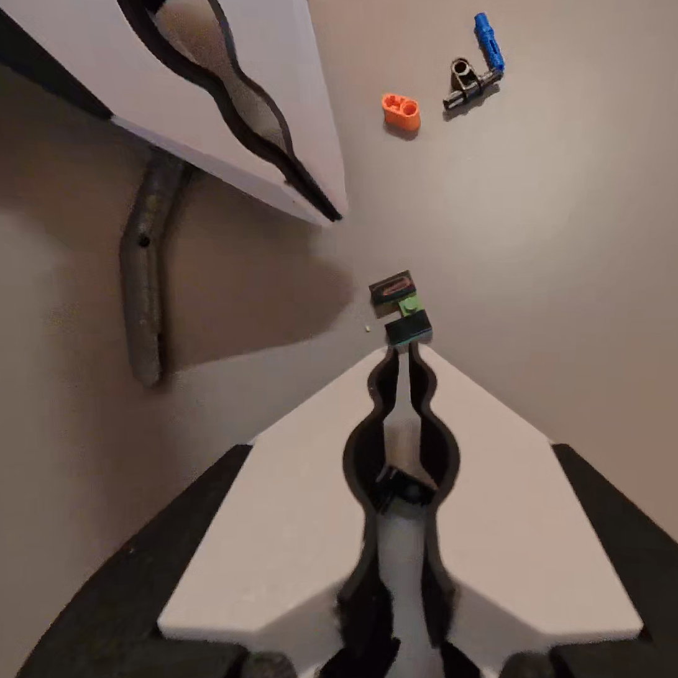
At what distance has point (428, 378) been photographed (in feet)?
0.38

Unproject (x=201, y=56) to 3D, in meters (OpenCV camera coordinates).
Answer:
(-0.055, -0.117, 0.240)

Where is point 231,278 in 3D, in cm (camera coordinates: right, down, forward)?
(-4.0, -2.1, 21.0)

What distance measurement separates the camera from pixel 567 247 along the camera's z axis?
0.590ft

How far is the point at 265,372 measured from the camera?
0.20 m

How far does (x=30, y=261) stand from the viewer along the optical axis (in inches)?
9.23

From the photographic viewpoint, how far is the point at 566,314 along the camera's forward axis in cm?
17.4

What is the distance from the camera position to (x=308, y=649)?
0.215ft

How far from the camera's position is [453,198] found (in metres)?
0.20

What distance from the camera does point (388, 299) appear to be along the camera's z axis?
0.19m

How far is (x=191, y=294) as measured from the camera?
0.21m
